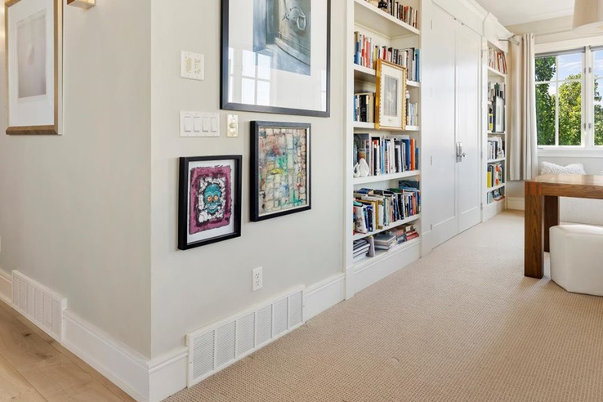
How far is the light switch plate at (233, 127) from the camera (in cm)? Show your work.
Opposite edges: (232, 113), (232, 137)
Actual size ~ 11.3 cm
Apparent size = 137 - 113 = 24 px
Focal length ~ 390 px
Depth = focal length * actual size / apparent size = 390 * 11.3 / 24 = 183.6 cm
